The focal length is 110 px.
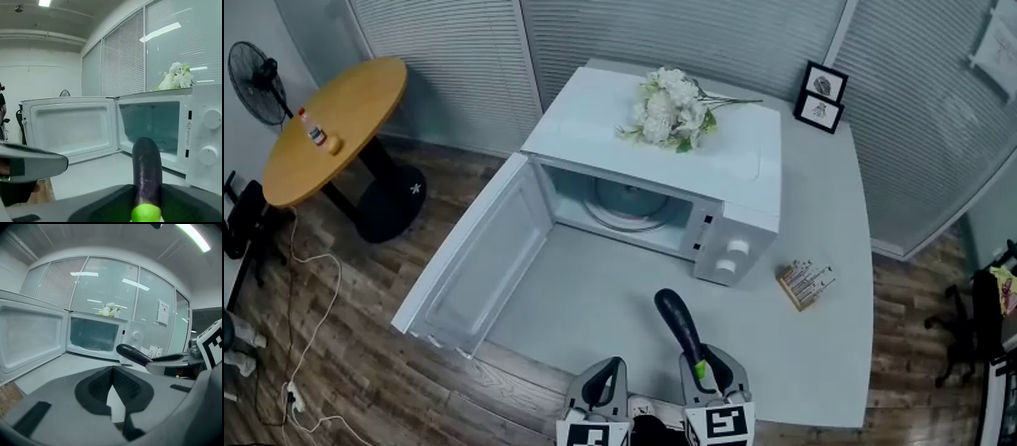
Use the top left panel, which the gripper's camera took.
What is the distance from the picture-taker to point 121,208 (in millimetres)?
73

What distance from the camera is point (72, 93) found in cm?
297.3

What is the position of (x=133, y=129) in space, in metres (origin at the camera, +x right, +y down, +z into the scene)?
(0.112, 0.092, 0.549)

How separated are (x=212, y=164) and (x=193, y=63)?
3.097ft

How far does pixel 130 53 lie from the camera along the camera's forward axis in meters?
1.438

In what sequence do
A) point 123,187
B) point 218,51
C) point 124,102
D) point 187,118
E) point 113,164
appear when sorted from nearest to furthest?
point 123,187
point 187,118
point 113,164
point 124,102
point 218,51

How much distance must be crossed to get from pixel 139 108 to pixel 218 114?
0.433 metres

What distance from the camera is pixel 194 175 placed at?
173 mm

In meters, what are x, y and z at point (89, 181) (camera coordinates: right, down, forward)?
(-0.073, 0.201, 0.292)

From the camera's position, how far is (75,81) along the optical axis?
9.932 feet

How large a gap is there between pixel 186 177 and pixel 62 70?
3300 mm

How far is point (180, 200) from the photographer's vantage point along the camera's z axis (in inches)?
2.16

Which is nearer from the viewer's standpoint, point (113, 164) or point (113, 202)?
point (113, 202)

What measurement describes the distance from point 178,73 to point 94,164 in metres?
0.451

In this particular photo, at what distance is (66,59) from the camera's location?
294.4cm

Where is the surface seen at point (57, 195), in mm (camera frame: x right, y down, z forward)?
(-156, 205, 240)

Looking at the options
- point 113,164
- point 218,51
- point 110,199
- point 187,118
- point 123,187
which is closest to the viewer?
point 110,199

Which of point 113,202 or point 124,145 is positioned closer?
point 113,202

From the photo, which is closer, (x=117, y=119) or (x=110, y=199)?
(x=110, y=199)

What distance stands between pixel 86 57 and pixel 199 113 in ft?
9.859

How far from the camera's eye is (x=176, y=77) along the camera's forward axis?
1.046ft

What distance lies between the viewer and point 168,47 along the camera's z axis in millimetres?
956

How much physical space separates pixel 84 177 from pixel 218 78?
103.6 centimetres
